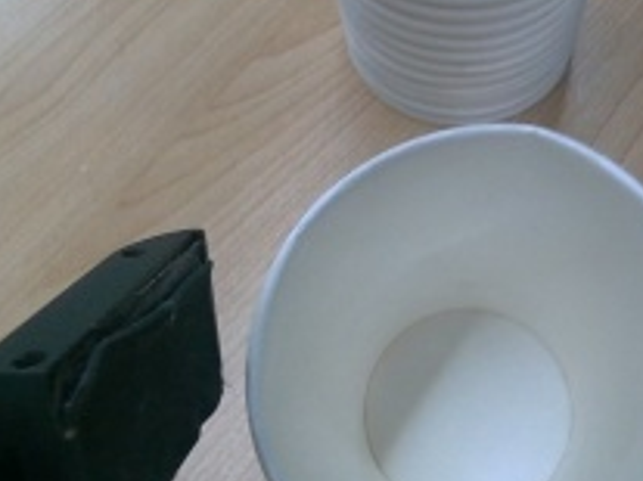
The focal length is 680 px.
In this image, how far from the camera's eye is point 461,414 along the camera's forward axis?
0.170 m

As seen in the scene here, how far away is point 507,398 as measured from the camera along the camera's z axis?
170 millimetres

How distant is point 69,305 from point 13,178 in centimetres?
15.3

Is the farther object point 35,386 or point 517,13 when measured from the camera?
point 517,13

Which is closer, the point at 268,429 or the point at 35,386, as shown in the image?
the point at 35,386

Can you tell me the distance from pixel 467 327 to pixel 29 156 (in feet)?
0.464

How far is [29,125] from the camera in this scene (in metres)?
0.228

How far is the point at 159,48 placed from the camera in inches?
9.10

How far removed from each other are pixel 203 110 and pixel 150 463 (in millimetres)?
150

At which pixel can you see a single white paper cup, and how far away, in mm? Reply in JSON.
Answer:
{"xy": [486, 383], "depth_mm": 172}

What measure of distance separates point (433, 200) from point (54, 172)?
138 millimetres

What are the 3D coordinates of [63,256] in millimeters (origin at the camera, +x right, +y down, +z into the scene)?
(-71, 5, 208)

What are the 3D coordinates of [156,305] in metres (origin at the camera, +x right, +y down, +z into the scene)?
(-0.020, 0.008, 0.088)

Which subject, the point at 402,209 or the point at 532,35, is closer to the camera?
the point at 402,209

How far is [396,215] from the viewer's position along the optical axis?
126 mm

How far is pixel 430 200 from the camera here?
12.4 centimetres

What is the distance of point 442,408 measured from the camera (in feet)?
0.565

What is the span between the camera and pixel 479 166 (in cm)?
11.5
